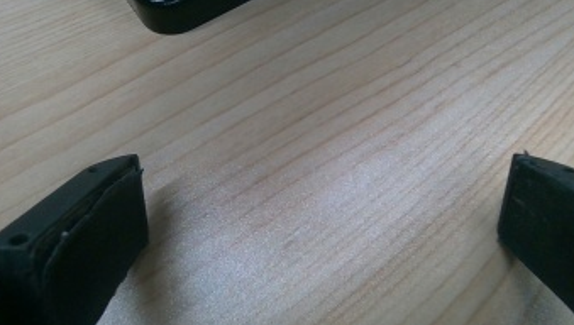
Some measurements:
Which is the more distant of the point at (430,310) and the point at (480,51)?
the point at (480,51)
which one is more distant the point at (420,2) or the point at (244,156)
the point at (420,2)
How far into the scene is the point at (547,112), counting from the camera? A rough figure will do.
4 inches
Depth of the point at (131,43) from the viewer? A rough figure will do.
5 inches
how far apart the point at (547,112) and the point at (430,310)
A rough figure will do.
3 inches
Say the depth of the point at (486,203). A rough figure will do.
4 inches
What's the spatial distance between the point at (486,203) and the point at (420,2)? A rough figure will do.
3 inches
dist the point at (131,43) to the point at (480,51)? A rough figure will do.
5 inches
